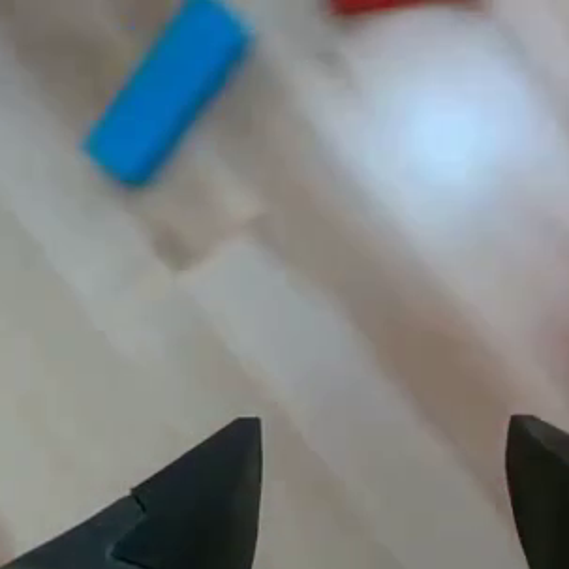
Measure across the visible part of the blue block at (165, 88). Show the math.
Real size: about 2.8 cm
Endpoints: (138, 68), (198, 113)
Apparent size = sqrt((198 - 138)^2 + (113 - 68)^2) = 75 px
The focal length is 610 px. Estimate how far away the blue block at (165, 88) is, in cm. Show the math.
Distance = focal length * real size / apparent size = 610 * 2.8 / 75 = 22.8 cm
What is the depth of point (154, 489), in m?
0.08
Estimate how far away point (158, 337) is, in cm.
25.6
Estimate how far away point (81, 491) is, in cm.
26.6
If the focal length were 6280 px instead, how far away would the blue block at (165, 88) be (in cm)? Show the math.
Distance = focal length * real size / apparent size = 6280 * 2.8 / 75 = 234.5 cm
